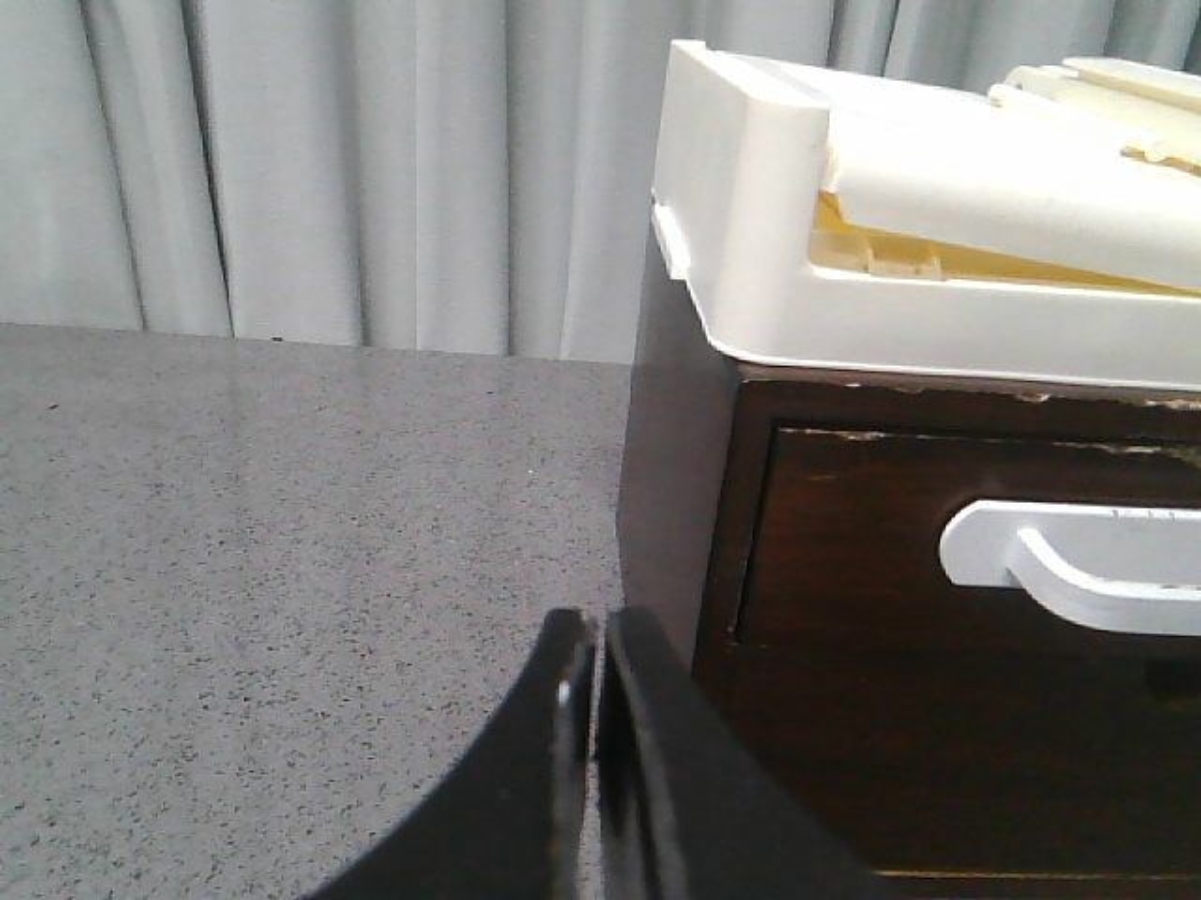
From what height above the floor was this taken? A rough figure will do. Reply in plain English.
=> The camera is at 314 mm.
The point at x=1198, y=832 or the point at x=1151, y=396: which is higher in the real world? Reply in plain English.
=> It's the point at x=1151, y=396.
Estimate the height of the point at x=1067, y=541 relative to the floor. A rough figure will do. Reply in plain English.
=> Its height is 168 mm.
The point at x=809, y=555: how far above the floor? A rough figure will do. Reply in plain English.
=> It's 155 mm up.
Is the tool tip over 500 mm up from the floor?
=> No
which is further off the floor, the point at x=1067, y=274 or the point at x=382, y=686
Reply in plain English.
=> It's the point at x=1067, y=274.
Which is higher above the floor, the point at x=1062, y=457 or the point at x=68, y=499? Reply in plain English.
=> The point at x=1062, y=457 is higher.
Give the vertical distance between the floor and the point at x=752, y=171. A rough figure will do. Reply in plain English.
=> Its height is 266 mm.
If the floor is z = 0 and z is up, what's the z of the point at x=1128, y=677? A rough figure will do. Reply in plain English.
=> It's 114 mm up.
